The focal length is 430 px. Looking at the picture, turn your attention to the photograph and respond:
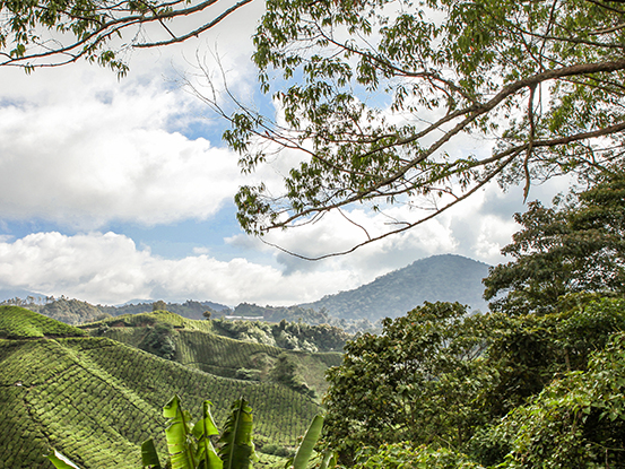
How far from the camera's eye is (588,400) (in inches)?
151

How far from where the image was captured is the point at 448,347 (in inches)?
312

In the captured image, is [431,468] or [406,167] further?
[406,167]

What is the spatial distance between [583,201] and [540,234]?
5.99ft

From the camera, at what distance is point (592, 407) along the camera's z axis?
13.1ft

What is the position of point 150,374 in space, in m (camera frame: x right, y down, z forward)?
(-16.55, 14.22, 42.45)

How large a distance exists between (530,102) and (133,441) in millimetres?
36056

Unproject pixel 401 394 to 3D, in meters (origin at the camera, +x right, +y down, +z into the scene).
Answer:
(1.40, 2.60, 7.24)

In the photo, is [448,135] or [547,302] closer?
[448,135]

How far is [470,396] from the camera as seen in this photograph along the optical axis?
25.9ft

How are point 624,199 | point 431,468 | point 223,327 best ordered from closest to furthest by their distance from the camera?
point 431,468
point 624,199
point 223,327

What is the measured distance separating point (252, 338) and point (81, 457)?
43.4 metres

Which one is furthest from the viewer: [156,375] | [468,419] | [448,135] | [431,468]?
[156,375]

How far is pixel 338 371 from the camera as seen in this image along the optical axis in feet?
25.3

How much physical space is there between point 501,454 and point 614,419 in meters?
2.05

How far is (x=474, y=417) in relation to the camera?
25.8 feet

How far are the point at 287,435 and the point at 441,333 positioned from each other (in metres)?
34.3

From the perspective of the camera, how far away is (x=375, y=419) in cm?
738

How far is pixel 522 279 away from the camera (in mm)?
17570

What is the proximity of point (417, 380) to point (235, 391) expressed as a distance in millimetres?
40866

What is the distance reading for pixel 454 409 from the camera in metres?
7.70

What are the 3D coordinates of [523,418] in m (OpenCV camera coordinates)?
(2.12, 1.87, 4.69)

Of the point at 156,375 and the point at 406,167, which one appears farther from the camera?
the point at 156,375
